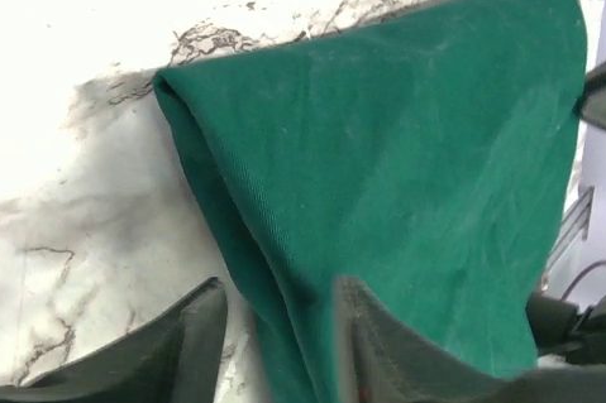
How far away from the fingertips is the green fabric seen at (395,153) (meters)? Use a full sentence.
Right now, the green fabric seen at (395,153) is 0.071 meters from the gripper tips.

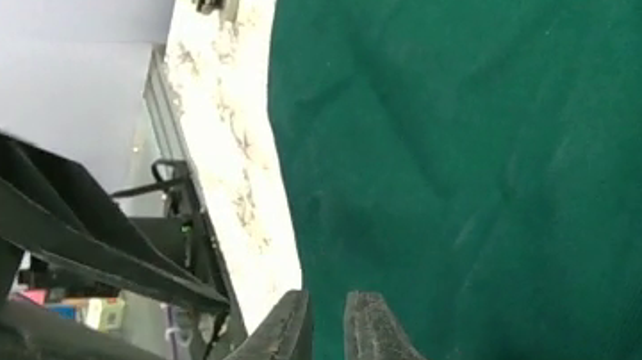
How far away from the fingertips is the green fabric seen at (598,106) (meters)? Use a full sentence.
Right now, the green fabric seen at (598,106) is 0.072 meters from the gripper tips.

